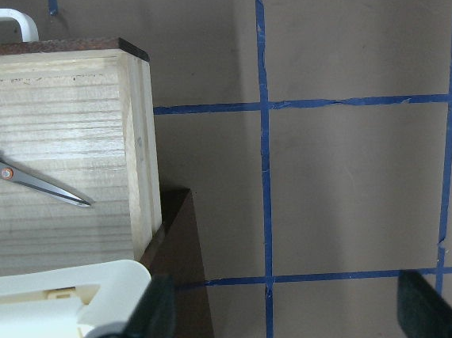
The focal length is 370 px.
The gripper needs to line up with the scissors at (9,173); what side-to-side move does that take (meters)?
Left 0.243 m.
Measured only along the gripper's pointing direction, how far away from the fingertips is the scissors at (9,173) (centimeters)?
18.6 cm.
